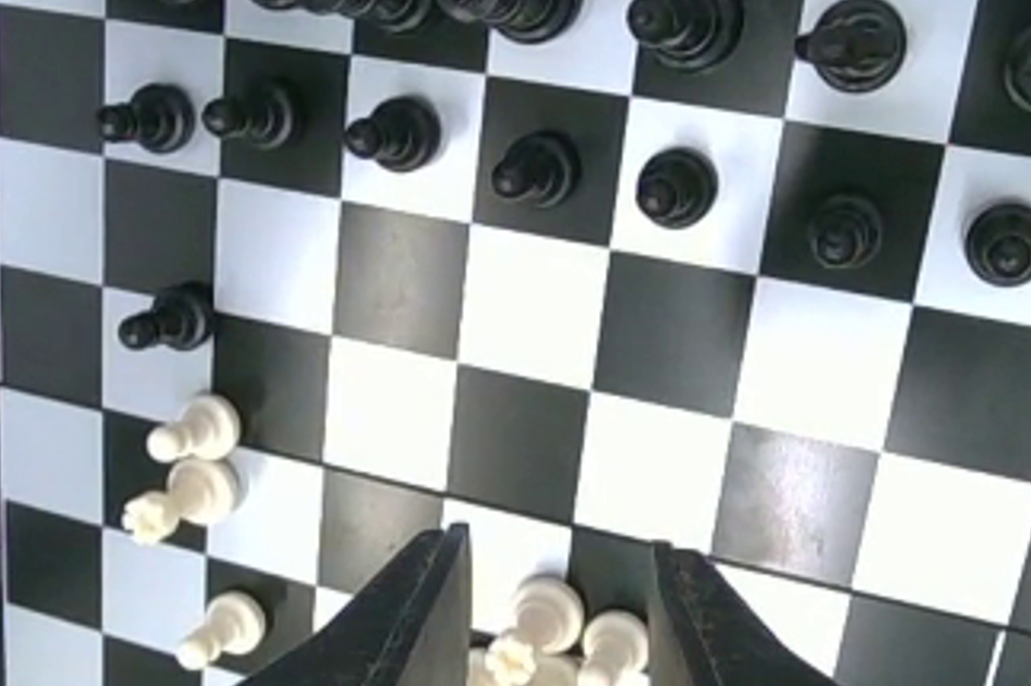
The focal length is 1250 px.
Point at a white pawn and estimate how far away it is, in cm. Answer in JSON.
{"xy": [234, 620], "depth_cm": 31.3}
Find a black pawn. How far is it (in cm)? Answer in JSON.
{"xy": [397, 135], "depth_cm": 26.0}
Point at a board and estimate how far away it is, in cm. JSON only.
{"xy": [885, 438], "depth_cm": 25.7}
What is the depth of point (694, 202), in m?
0.250
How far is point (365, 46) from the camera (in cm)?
26.7
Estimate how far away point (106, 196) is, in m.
0.298
